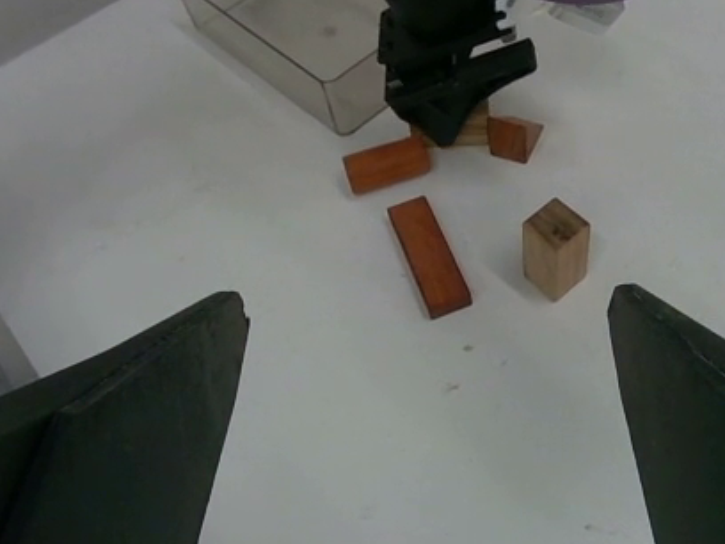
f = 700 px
<question>Interpolating halfway from the plain tan block @ (557, 233) toward the longer reddish-brown bar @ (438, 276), is the new point to the right or left of where you started?</question>
<answer>left</answer>
<question>If this image were projected onto a thin translucent screen, which side of the longer reddish-brown bar would the plain tan block @ (557, 233) seem to be on, right or left, to someone standing behind the screen?</question>
<answer>left</answer>
